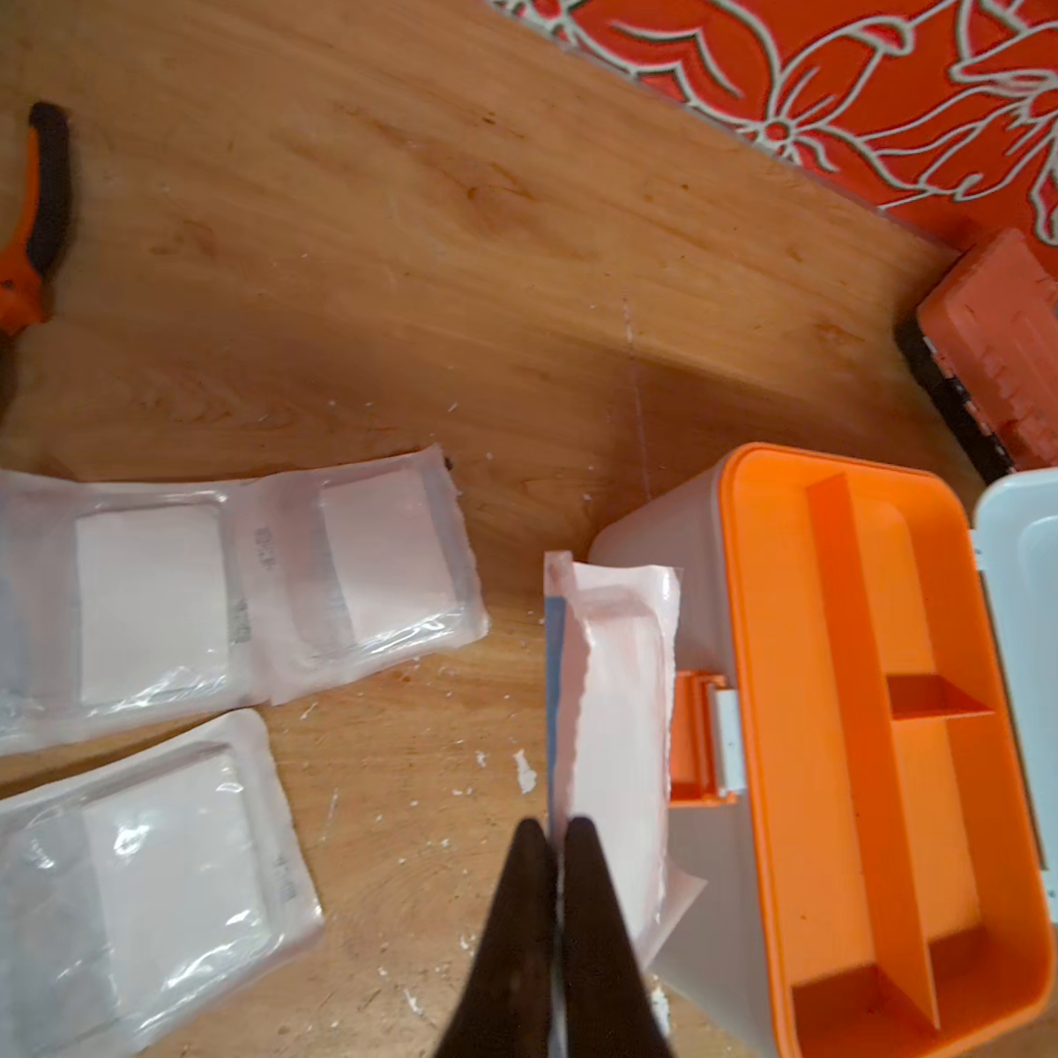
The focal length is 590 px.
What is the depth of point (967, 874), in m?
0.272
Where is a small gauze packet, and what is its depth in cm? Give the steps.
Position in the image: (141, 604)
Opposite edges: (179, 484), (222, 708)
Span in the image = √((222 - 179)² + (708 - 484)²) = 228 px
Actual span ≈ 9.5 cm
Depth = focal length × actual span / span in the image = 590 × 9.5 / 228 = 24.6 cm
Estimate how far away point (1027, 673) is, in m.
0.295
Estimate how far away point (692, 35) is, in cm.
46.4
